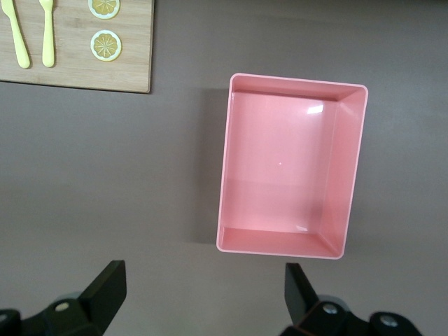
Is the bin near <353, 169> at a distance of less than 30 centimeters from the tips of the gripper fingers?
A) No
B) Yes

A

